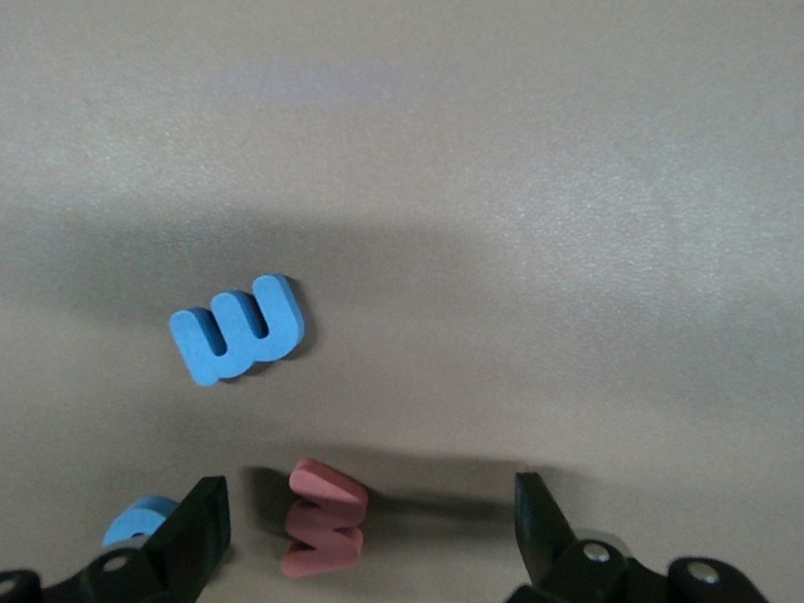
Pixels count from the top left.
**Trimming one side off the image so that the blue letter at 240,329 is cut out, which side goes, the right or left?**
left

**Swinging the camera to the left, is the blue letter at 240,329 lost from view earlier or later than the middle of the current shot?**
later

